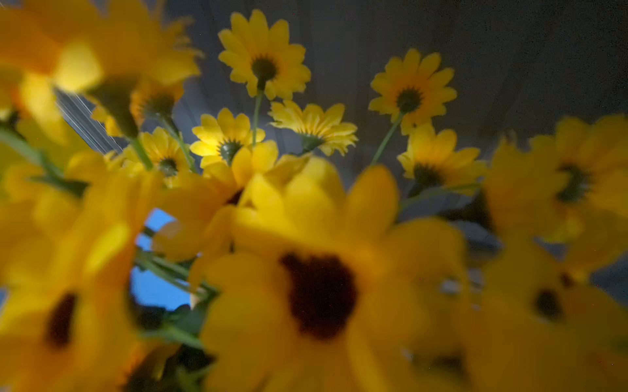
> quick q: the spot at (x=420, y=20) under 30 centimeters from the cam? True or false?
true
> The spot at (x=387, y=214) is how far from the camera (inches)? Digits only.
2.6
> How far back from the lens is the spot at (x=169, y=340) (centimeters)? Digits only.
7.4
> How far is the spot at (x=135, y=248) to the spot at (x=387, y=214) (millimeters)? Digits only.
75
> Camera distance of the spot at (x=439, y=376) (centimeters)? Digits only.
5.5
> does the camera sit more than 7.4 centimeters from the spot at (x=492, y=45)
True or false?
true
